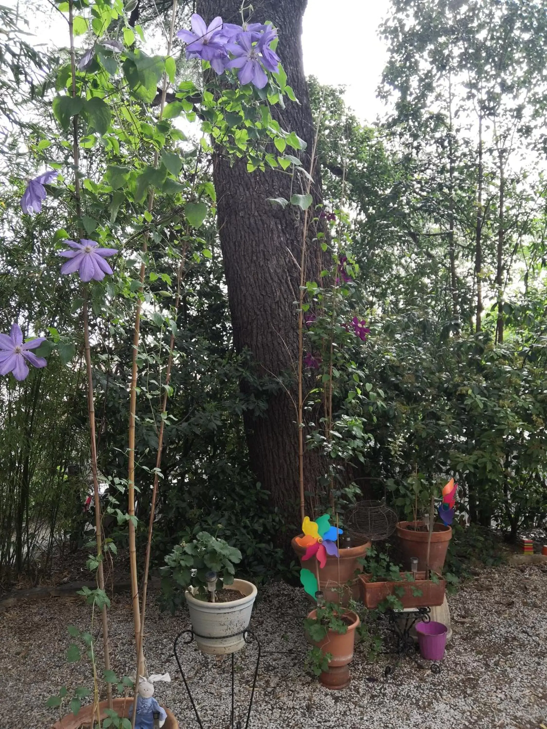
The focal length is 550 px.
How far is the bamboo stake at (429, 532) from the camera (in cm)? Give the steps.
Edges: (433, 495), (427, 577)
Real size ≈ 36.5 cm
Size in the image = sqrt((433 - 427)^2 + (577 - 495)^2) = 82 px
Depth = focal length * real size / size in the image = 550 * 36.5 / 82 = 244.8 cm
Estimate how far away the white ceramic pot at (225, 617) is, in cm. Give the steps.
Edges: (234, 578), (234, 652)
Real size ≈ 26.4 cm
Size in the image = 652 - 578 = 74 px
Depth = focal length * real size / size in the image = 550 * 26.4 / 74 = 196.2 cm
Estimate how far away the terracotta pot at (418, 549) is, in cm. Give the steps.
Edges: (396, 536), (452, 536)
Real size ≈ 26.2 cm
Size in the image = 452 - 396 = 56 px
Depth = focal length * real size / size in the image = 550 * 26.2 / 56 = 257.3 cm
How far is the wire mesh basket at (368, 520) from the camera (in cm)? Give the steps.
Edges: (346, 521), (397, 521)
Real size ≈ 23.4 cm
Size in the image = 397 - 346 = 51 px
Depth = focal length * real size / size in the image = 550 * 23.4 / 51 = 252.4 cm
